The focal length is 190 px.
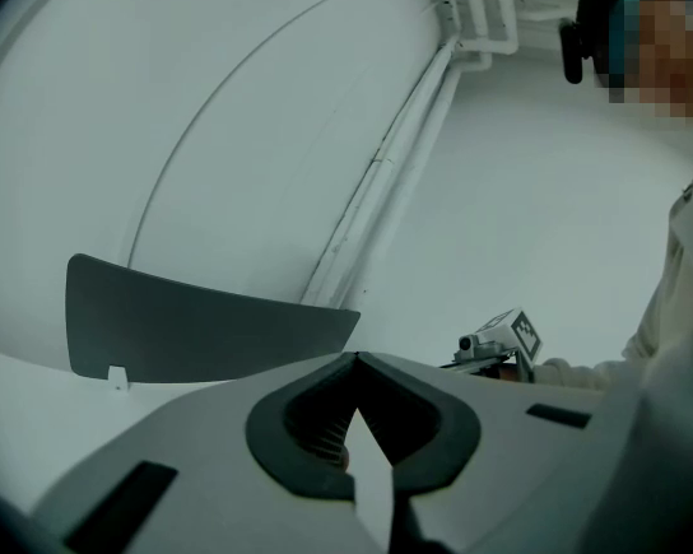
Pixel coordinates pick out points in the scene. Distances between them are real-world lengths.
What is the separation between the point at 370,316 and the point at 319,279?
1.165ft

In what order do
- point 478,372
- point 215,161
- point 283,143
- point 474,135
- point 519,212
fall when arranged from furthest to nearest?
point 474,135 → point 519,212 → point 283,143 → point 215,161 → point 478,372

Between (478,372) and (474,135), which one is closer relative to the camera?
(478,372)

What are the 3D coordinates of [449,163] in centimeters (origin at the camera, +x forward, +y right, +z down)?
(88.2, 57.1, -62.7)

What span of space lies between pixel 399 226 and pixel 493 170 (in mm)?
633

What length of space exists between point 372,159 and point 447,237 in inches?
19.60

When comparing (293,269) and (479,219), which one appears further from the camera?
(479,219)

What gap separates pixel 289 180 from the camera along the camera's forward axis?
1.543 feet

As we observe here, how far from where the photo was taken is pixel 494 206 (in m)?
0.766

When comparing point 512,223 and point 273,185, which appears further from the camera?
point 512,223

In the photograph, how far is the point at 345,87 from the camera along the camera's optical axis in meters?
0.435

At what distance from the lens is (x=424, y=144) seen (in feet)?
2.565

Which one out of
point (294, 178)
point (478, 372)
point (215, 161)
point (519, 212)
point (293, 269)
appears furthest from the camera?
point (519, 212)

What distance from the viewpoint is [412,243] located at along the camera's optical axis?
883 millimetres

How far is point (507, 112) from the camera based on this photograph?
76.9cm

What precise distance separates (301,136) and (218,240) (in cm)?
34.0

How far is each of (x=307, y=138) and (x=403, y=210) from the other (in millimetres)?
516

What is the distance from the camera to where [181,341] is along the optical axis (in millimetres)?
307

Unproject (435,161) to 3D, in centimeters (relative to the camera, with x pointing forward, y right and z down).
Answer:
(91.3, 50.1, -65.3)

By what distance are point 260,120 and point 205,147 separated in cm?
14.0

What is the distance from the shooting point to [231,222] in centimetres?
40.7

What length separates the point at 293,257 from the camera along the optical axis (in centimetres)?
59.3

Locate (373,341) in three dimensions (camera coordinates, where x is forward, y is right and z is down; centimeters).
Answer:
(87.6, 12.6, 30.6)
